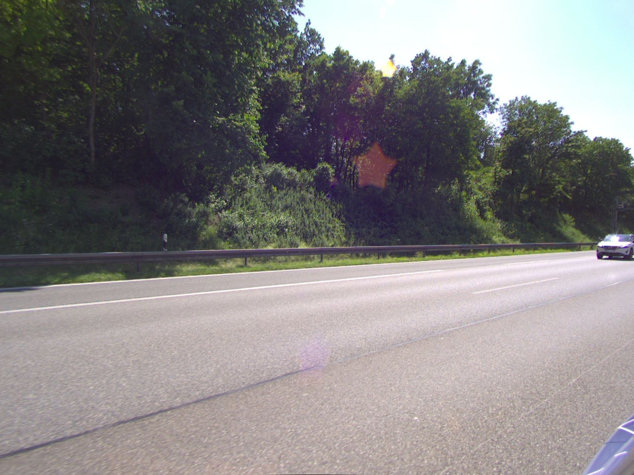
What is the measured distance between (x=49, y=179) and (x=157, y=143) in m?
5.06

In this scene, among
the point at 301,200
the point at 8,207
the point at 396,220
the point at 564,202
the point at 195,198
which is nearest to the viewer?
the point at 8,207

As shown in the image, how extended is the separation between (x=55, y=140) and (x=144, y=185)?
5184 millimetres

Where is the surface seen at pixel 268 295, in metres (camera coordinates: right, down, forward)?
(-1.12, 1.29, 9.08)

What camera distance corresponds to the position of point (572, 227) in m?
53.4

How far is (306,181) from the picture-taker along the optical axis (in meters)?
26.9

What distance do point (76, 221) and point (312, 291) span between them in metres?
11.1

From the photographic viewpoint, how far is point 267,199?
23034mm

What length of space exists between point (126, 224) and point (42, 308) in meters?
9.76

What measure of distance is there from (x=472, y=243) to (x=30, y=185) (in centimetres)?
2452

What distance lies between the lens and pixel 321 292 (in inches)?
383

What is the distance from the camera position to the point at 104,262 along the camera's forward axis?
11997 mm

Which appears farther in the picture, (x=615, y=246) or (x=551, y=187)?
(x=551, y=187)

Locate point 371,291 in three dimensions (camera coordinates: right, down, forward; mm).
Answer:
(1386, 1311, 10001)

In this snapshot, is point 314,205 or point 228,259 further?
point 314,205

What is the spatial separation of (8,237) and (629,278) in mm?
21267

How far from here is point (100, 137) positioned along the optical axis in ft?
73.8

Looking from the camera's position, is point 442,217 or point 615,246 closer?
point 615,246

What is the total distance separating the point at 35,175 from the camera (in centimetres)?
1735

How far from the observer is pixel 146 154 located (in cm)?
2236

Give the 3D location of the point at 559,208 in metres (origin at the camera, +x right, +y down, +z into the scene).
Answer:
(33.60, -3.87, 54.72)

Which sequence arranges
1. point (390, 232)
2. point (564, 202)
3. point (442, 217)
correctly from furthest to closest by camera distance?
1. point (564, 202)
2. point (442, 217)
3. point (390, 232)

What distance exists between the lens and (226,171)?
1933cm
